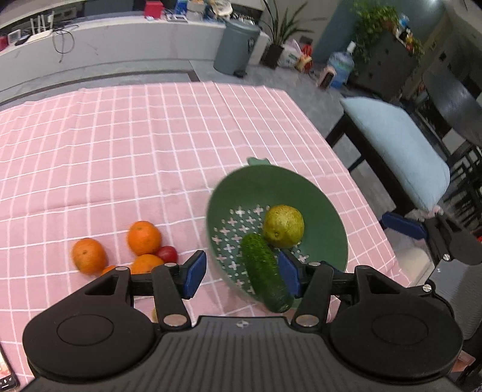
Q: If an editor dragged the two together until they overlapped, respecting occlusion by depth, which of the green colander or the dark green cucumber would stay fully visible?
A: The dark green cucumber.
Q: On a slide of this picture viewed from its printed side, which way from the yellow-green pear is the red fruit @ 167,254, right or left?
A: Left.
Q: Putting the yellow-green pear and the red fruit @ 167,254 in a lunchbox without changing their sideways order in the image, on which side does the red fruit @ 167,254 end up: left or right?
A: Left.
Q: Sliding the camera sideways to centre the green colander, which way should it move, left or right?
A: Right.
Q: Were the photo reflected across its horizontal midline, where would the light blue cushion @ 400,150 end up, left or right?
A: Right.
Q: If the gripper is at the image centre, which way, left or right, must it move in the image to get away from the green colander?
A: Left.
